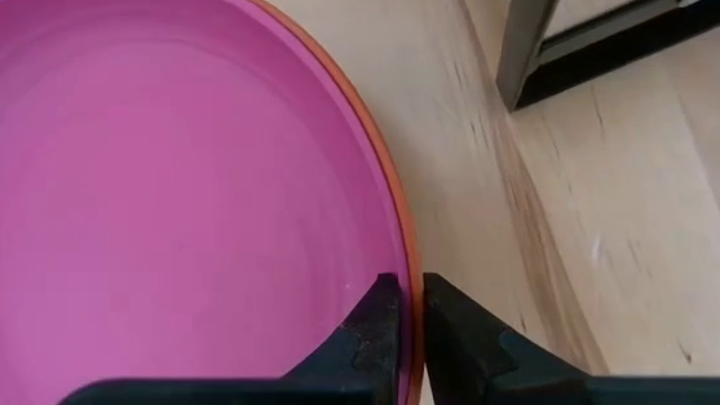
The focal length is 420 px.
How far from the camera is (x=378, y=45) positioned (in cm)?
14.2

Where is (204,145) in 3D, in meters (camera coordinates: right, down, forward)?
(-0.050, -0.018, 0.137)

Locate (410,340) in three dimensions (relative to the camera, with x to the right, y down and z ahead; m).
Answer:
(0.011, 0.030, 0.089)

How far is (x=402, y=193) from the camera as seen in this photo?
0.099 m

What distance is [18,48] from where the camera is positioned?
0.143 meters

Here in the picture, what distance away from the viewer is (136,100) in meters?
0.142

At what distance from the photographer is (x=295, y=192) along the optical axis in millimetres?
128

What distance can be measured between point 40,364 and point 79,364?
0.058 feet

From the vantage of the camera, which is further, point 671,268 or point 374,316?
point 671,268

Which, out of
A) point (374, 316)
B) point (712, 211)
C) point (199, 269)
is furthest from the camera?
point (199, 269)

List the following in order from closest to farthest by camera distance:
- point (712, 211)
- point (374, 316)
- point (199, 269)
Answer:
1. point (374, 316)
2. point (712, 211)
3. point (199, 269)

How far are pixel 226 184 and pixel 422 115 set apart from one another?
0.067 m

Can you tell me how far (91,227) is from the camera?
0.496ft

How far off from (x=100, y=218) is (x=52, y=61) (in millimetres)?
55

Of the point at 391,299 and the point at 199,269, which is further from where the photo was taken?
the point at 199,269

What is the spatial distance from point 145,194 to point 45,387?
83 millimetres

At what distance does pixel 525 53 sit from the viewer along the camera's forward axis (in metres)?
0.099

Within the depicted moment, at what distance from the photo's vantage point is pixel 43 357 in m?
0.155

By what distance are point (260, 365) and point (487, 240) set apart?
8.2 centimetres

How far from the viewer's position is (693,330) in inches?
4.45

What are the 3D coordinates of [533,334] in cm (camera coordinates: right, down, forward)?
(5.3, 4.1, 12.5)

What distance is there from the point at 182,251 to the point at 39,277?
0.063 m
